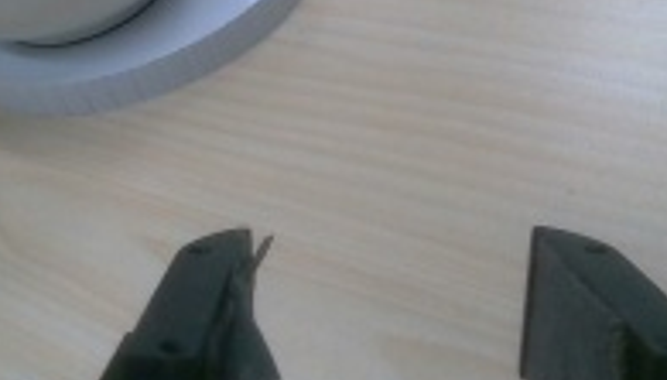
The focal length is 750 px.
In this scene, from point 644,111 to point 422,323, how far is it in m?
0.093

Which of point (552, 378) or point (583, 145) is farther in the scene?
point (583, 145)

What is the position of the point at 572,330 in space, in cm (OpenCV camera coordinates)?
(2.8, 1.6, 8.6)

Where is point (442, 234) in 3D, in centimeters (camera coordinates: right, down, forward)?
(3.0, 1.2, 20.2)

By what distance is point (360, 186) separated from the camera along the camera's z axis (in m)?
0.221

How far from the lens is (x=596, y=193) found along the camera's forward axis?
20.0cm

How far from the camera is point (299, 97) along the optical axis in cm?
25.7

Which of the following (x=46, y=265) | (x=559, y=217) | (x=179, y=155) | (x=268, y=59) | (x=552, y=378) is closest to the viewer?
(x=552, y=378)

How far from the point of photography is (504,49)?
0.820 feet

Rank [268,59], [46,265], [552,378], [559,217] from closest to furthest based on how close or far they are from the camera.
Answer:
[552,378] → [559,217] → [46,265] → [268,59]

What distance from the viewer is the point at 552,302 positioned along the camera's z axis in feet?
0.304

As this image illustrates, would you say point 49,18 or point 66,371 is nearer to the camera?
point 66,371

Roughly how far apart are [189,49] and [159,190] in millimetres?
59

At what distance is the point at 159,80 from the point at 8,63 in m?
0.065

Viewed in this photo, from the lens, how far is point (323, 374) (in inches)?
7.14

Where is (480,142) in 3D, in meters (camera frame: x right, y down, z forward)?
(0.043, -0.014, 0.222)

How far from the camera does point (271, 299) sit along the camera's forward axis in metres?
0.200

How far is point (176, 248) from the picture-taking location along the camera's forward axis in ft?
0.725

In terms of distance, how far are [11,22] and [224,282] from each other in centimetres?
21.0

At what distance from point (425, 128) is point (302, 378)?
9.0cm

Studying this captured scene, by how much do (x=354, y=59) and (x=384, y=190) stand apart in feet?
0.213

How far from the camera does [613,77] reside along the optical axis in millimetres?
230

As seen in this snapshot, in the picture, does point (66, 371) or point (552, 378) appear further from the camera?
point (66, 371)
